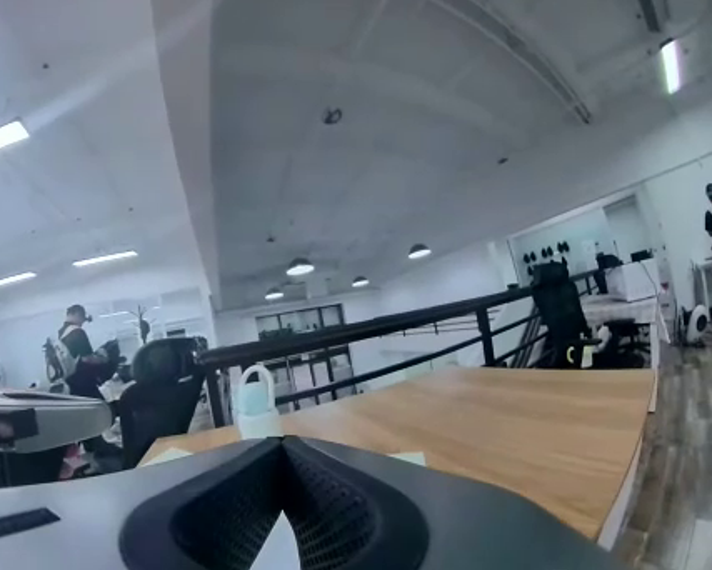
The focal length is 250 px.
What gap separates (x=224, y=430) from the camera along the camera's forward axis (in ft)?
2.066

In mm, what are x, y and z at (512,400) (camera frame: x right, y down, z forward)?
(418, 280, 595)

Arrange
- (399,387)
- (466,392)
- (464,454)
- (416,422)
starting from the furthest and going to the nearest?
(399,387)
(466,392)
(416,422)
(464,454)

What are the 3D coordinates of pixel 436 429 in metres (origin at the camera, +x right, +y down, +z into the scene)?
(0.197, 0.319, 0.532)

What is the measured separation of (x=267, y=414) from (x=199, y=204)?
1.965 m

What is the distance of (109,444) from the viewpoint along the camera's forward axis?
71.8 centimetres

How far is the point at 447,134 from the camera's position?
3.612 m

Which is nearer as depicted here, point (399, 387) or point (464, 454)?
point (464, 454)

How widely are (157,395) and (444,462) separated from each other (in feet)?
3.077

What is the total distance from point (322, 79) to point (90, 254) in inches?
197.83

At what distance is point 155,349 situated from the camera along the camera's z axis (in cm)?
70.1

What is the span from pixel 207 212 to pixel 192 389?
1.664m

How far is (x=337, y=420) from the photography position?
666mm

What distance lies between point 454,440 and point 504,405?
0.206 meters

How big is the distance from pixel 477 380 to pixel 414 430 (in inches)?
15.43

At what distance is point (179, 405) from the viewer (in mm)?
797

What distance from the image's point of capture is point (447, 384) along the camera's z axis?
0.851m

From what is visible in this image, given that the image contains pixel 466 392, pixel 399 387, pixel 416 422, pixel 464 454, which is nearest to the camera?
pixel 464 454

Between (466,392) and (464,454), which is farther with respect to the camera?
(466,392)

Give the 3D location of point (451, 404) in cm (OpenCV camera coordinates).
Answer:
(27.7, 32.0, 66.6)

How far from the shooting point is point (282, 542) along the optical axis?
0.222m

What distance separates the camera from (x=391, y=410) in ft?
2.262
